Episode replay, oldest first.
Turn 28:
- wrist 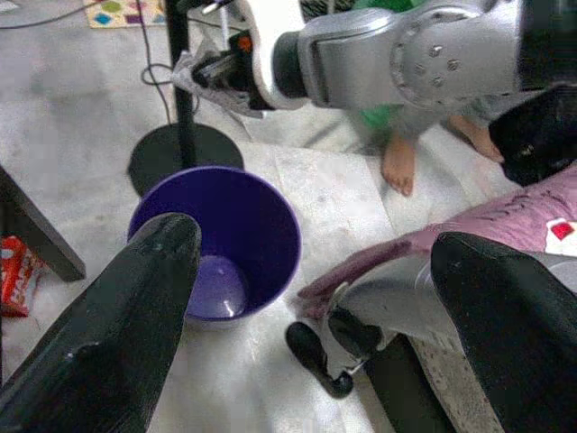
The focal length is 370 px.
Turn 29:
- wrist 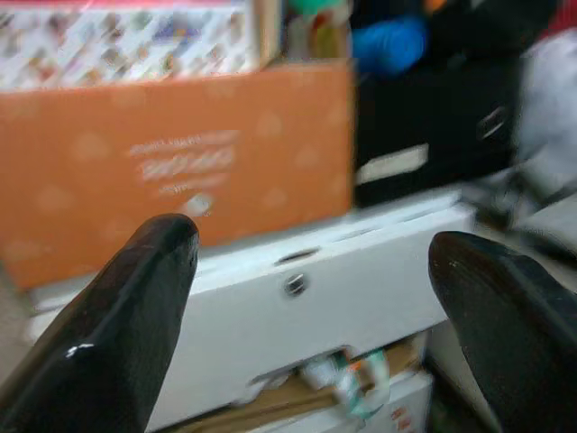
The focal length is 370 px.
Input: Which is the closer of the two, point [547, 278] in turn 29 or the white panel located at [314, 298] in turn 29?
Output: point [547, 278] in turn 29
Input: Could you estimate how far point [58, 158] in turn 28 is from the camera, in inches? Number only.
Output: 34.7
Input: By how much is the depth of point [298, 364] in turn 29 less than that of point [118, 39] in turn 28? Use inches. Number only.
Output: 27.2
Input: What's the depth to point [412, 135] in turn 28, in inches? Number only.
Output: 42.6
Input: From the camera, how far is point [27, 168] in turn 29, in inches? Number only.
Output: 9.5
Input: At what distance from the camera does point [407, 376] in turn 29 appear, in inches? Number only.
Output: 21.2
